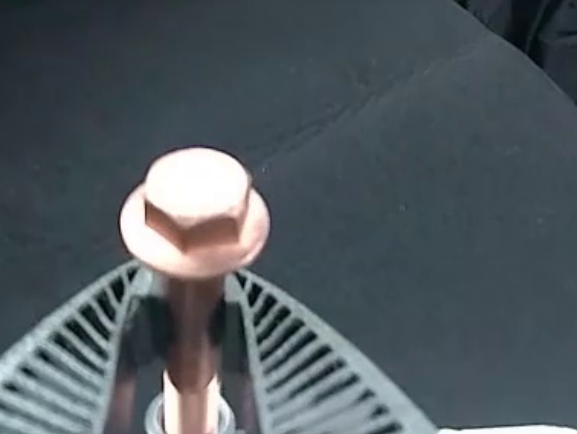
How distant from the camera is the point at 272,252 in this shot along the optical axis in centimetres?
38.1

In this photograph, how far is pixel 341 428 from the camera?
0.09 m

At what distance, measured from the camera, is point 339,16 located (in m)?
0.56

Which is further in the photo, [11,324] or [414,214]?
[414,214]

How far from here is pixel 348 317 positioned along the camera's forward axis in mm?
370

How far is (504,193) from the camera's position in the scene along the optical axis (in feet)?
1.57

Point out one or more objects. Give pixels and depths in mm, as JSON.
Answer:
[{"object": "copper bolt", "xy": [196, 214], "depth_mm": 106}]

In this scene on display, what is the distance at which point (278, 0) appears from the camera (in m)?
0.55

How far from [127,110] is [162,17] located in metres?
0.10

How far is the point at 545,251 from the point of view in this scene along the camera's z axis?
0.46m

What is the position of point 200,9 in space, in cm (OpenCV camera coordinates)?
(-6.6, -15.5, 50.6)

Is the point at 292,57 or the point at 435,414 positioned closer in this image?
the point at 435,414

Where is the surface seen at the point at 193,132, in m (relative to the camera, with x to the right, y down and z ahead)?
(-0.059, -0.052, 0.421)

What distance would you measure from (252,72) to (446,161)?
0.15 metres

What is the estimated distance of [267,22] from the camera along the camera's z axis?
52.3 cm

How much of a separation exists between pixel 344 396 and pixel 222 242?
31 millimetres

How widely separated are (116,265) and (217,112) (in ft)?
0.45
